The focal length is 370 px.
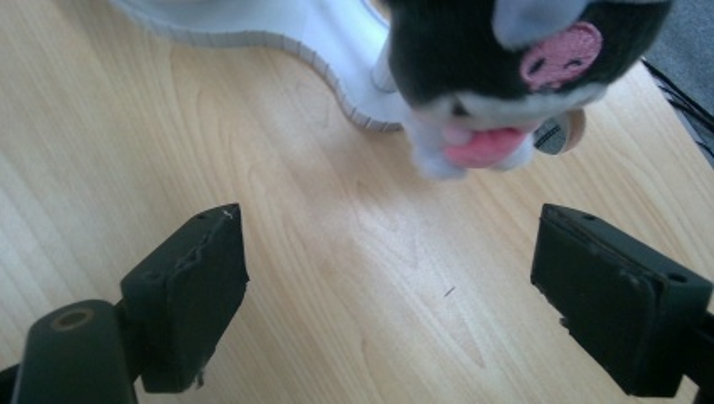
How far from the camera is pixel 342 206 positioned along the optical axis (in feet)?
0.704

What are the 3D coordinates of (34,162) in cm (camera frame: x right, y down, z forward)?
(-17.1, -2.1, 19.4)

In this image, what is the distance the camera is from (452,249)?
22.1 centimetres

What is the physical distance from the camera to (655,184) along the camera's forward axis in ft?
0.810

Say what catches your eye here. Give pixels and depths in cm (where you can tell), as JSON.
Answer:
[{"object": "white stand", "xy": [320, 34], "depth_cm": 21.2}, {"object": "small plush toy", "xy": [472, 59]}]

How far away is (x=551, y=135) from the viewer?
0.806ft

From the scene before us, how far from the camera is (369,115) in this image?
0.688 feet

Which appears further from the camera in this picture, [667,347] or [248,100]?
[248,100]

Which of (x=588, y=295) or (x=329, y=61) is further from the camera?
(x=329, y=61)

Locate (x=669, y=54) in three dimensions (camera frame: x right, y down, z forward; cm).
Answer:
(85.6, -40.2, 99.5)

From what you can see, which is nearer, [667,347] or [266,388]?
[667,347]

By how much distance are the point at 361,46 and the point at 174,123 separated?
0.116m

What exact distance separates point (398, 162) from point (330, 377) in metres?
0.130

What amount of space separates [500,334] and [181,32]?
0.843 feet

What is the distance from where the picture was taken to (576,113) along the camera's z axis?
0.249 metres

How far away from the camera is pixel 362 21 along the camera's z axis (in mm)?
216

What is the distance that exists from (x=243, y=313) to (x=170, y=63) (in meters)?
0.149

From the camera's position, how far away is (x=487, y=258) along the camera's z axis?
22.4cm
